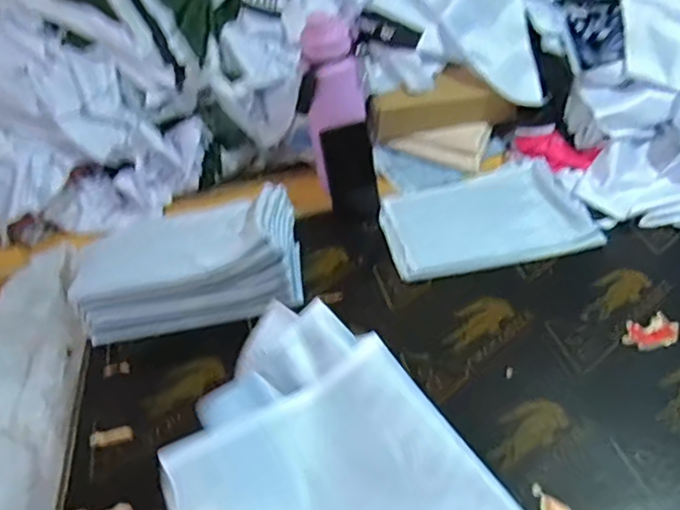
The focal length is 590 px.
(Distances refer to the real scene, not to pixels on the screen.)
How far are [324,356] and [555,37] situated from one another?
2.231 feet

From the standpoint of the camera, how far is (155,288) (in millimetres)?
767

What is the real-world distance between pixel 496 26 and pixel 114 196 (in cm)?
70.3

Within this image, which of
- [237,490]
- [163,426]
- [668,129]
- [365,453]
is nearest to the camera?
[237,490]

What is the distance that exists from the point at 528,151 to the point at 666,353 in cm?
42.3

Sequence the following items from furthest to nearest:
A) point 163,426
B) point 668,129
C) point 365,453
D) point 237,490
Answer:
point 668,129 → point 163,426 → point 365,453 → point 237,490

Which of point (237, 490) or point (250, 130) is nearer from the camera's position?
point (237, 490)

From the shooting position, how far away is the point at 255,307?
2.656 feet

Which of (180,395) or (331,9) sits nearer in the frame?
(180,395)

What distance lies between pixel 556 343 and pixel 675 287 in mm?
210

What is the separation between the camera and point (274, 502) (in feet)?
1.642

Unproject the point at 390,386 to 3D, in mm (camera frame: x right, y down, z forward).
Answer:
(50, 130, 578)

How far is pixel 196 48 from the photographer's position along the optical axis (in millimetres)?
930

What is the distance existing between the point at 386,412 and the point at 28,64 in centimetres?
78.2

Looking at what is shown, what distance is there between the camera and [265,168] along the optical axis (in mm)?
1052

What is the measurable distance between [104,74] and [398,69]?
0.469 metres

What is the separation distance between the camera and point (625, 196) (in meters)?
0.913

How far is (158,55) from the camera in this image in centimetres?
93.4

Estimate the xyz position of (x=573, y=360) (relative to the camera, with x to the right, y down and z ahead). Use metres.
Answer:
(0.294, 0.133, 0.730)

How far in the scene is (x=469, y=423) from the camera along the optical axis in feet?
2.217

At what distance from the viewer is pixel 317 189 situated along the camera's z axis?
1.052 metres

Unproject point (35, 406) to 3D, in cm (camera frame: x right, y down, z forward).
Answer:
(-42.6, 21.3, 82.4)

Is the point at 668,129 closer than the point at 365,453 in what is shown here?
No
